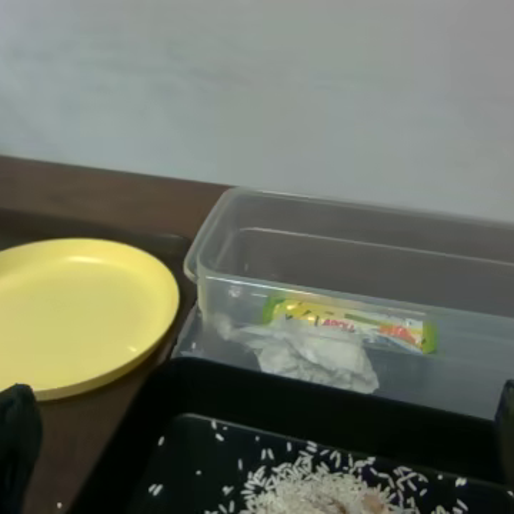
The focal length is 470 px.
Input: Which way is the black tray at (192, 414) from the fingertips, left or right, and how far?
Output: It's 4.3 cm left.
